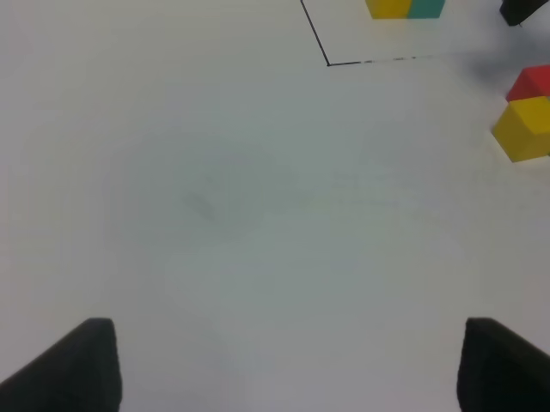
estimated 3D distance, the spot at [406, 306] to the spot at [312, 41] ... 29.2 cm.
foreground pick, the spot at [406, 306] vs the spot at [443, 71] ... The spot at [406, 306].
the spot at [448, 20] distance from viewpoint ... 57.0 cm.
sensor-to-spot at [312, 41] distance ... 52.9 cm.
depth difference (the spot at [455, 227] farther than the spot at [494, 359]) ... 31.4 cm.
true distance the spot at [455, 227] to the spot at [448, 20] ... 27.3 cm.
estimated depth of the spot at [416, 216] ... 41.7 cm.
